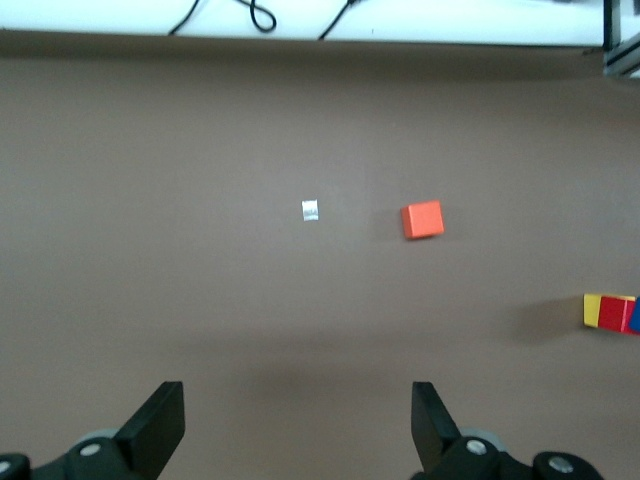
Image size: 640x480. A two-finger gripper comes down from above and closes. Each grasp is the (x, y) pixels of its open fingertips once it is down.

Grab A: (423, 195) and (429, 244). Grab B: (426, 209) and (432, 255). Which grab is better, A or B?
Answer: A

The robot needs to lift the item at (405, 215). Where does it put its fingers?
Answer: [[417, 198], [422, 243]]

